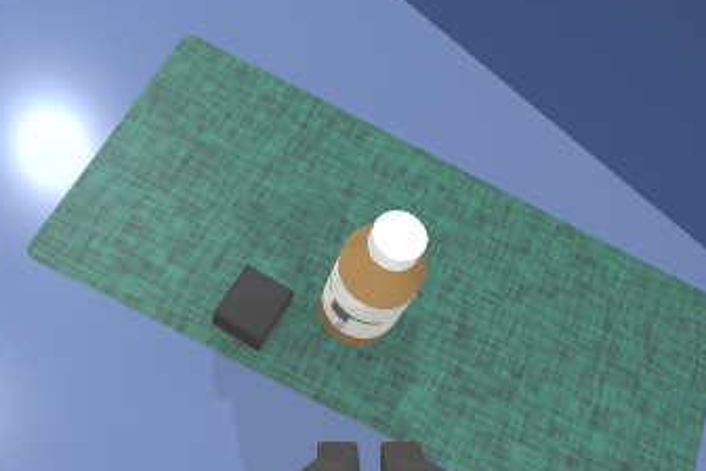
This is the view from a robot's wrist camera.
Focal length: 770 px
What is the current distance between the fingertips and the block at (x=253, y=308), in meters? 0.319 meters
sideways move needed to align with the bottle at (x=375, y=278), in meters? right by 0.020 meters
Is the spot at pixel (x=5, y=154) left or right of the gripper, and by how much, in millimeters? left by 216 millimeters
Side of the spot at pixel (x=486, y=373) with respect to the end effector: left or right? right
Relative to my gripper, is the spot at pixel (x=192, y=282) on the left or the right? left
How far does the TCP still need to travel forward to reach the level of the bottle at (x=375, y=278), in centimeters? 26.7 centimeters
